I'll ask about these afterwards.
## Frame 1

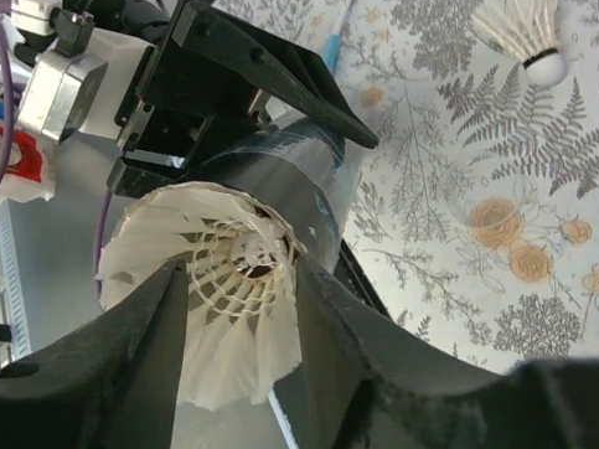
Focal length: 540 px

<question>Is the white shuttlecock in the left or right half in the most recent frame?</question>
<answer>Left</answer>
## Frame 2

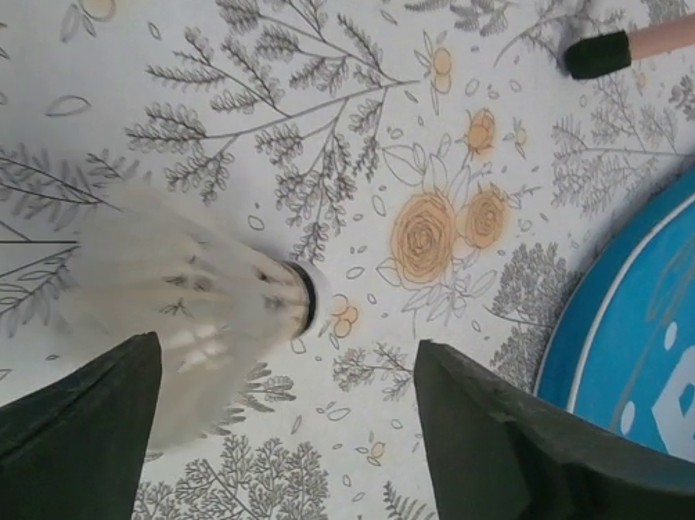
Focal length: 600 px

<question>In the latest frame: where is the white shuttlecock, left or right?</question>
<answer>Left</answer>
